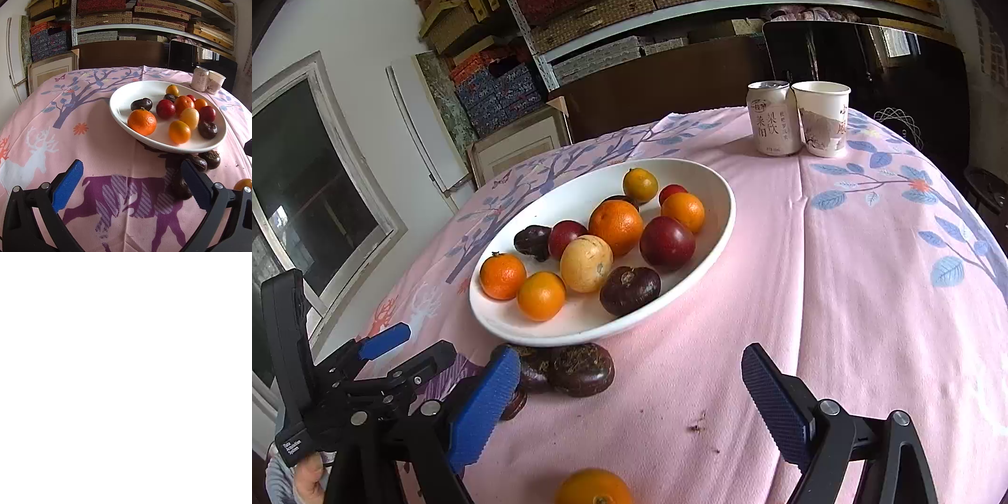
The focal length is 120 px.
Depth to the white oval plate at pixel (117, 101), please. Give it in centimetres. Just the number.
25.2
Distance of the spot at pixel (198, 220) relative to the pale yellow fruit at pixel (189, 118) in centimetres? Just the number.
16.1
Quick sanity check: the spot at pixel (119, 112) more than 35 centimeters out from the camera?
No.
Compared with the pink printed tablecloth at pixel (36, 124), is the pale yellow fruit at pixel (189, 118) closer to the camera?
Yes.
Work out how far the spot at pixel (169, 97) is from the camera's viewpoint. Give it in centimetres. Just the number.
26.0
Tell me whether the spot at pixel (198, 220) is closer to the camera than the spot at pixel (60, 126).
Yes.
